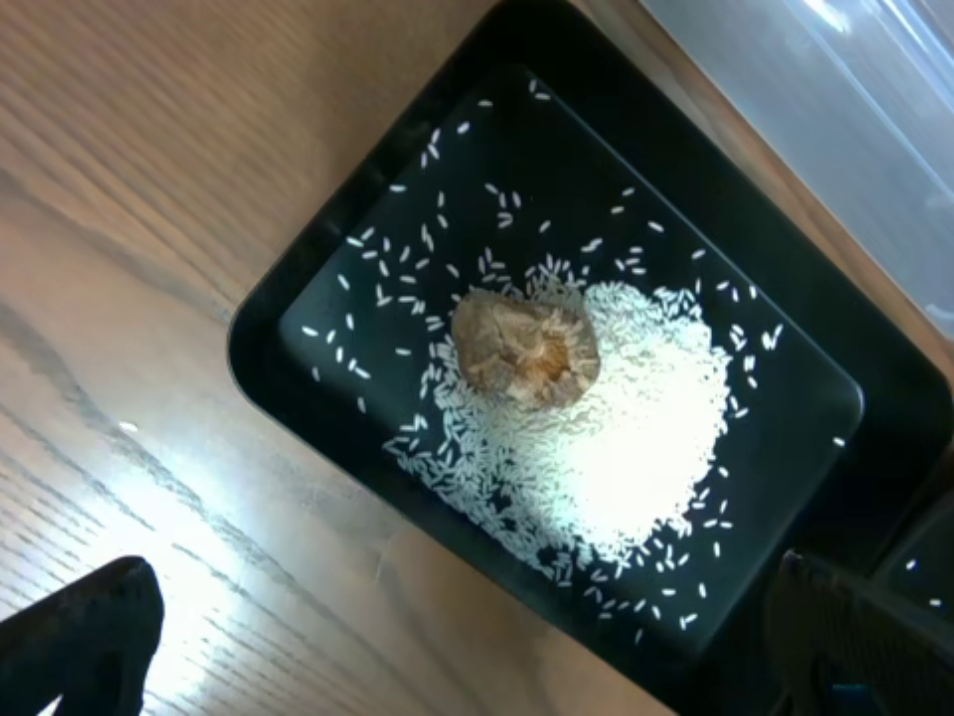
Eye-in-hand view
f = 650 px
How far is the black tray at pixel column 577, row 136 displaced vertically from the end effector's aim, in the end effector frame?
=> 3.5 centimeters up
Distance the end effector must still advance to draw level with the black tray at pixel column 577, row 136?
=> Approximately 22.6 centimeters
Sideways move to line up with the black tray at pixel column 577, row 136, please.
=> 4.9 centimeters right
